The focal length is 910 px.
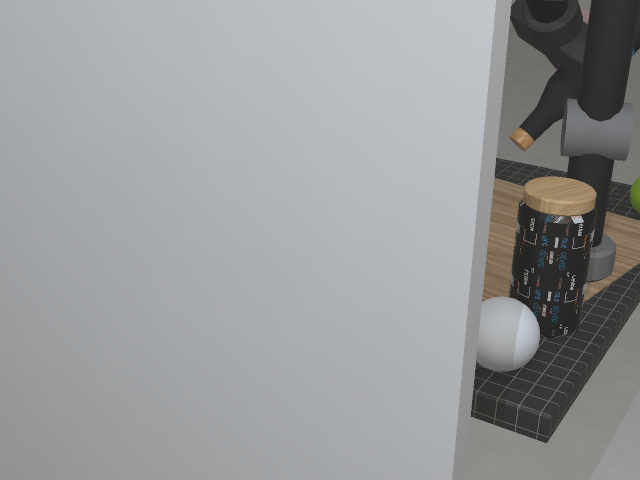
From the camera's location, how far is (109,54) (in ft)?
1.827

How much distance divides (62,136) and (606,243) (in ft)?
2.021

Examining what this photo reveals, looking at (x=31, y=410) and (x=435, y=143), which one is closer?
(x=435, y=143)

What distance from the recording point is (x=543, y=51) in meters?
1.145

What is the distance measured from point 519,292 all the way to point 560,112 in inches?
17.02

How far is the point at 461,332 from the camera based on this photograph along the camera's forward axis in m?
0.488

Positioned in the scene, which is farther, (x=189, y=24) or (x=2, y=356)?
(x=2, y=356)

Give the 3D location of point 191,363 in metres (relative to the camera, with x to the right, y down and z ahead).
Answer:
(-0.087, 0.084, 0.617)

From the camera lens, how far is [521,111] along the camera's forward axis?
3.663 metres

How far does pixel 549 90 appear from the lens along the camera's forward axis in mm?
1211

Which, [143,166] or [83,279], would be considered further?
[83,279]

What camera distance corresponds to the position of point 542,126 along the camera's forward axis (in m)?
1.214

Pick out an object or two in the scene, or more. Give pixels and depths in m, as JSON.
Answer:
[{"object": "ball", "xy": [506, 334], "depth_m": 0.779}]

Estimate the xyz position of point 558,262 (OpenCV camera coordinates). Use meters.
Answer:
(0.217, 0.021, 0.828)

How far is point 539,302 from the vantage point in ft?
2.783

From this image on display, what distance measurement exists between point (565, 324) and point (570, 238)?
0.090 meters

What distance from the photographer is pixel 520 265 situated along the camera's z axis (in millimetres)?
851
